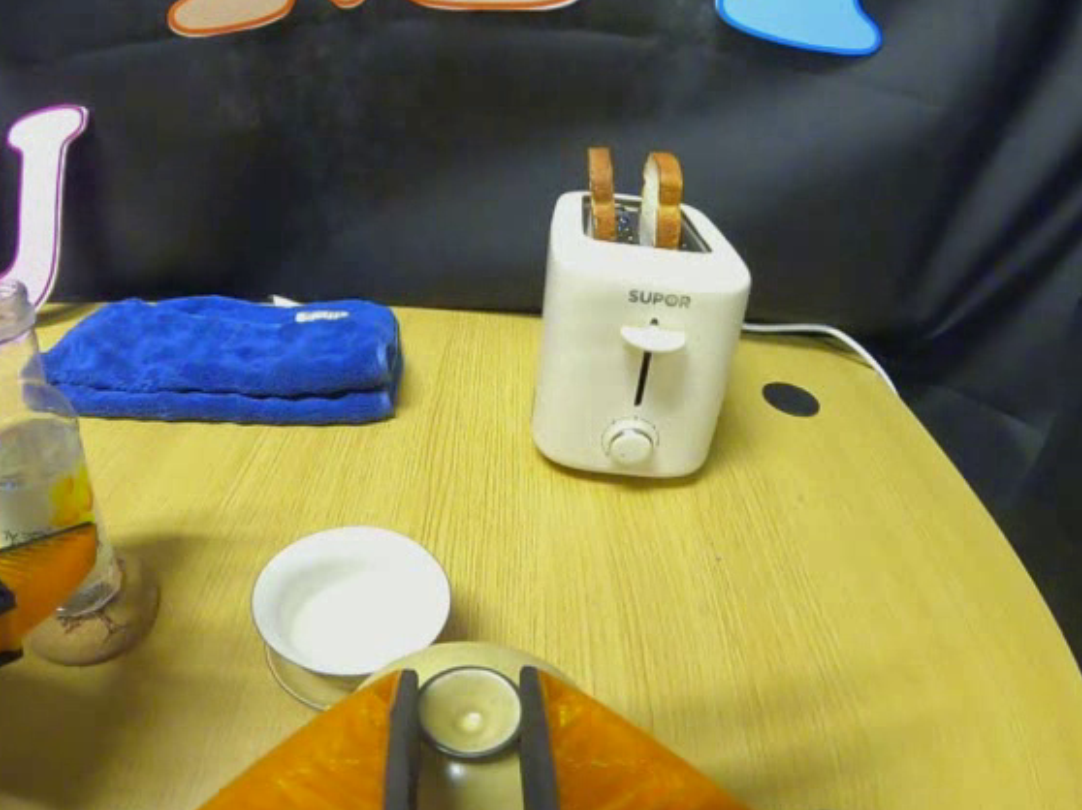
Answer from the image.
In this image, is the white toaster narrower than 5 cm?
Nope.
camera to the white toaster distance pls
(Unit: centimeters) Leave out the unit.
34
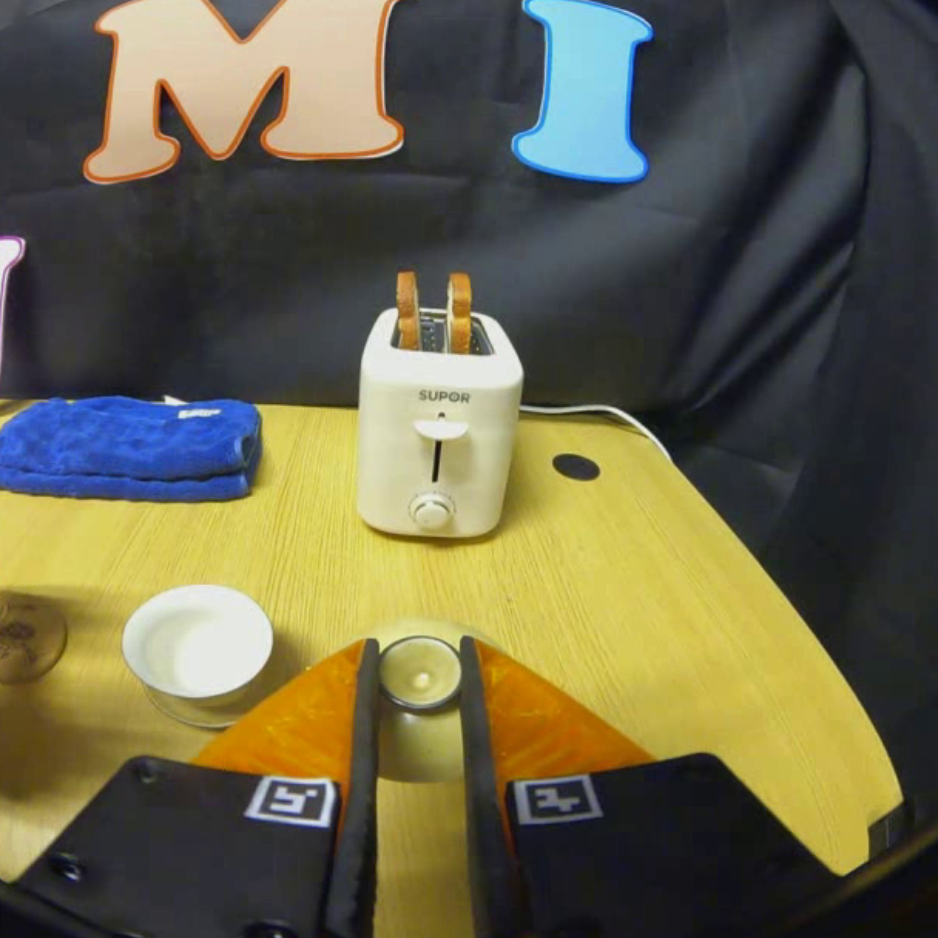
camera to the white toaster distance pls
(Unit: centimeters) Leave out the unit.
35
